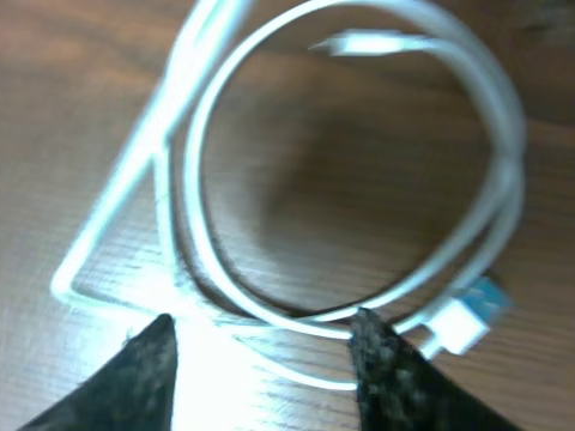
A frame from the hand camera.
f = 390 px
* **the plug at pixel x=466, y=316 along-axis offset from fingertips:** 3.9 cm
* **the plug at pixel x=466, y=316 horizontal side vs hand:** Right
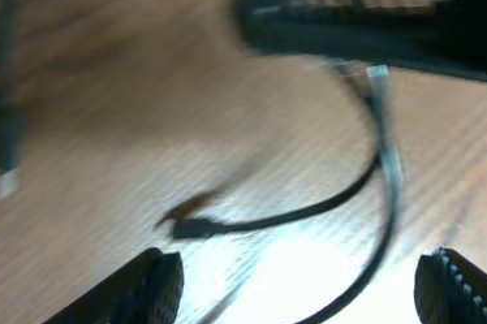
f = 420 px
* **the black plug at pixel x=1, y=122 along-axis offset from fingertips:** 8.8 cm
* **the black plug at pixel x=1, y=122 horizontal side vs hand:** Left
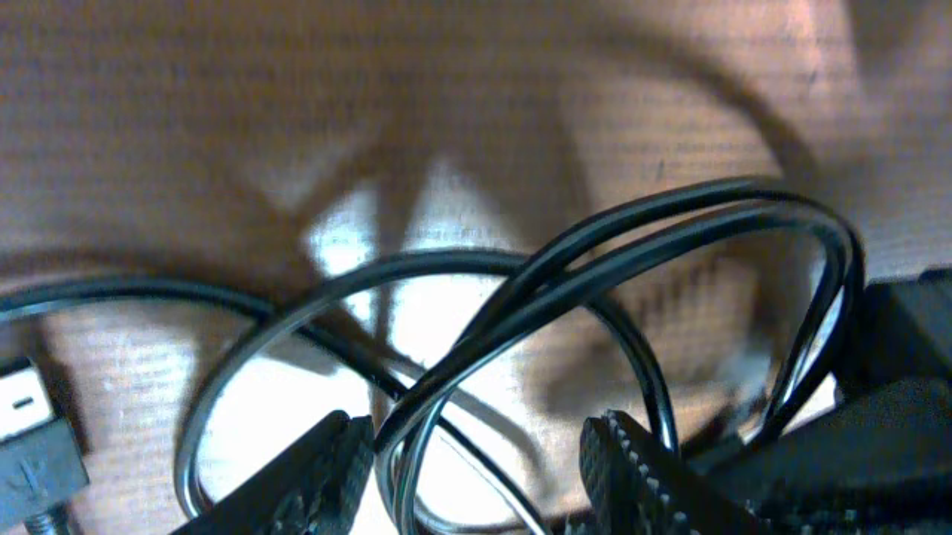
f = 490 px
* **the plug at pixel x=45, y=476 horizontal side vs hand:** Left
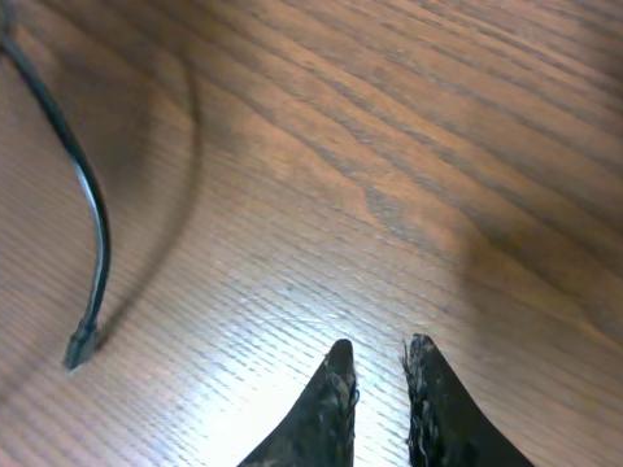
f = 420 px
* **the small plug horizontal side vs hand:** Left
